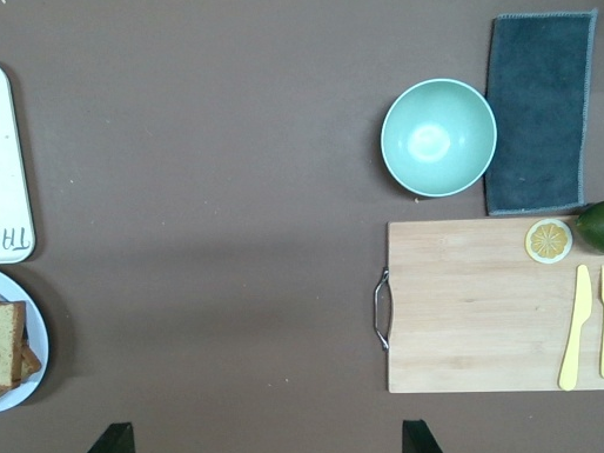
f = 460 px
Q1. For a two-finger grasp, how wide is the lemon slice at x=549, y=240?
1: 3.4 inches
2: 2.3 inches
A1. 2

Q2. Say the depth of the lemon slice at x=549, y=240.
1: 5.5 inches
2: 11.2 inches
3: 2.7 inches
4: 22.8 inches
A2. 4

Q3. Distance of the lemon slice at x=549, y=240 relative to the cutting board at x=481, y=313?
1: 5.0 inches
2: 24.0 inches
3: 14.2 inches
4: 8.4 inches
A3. 1

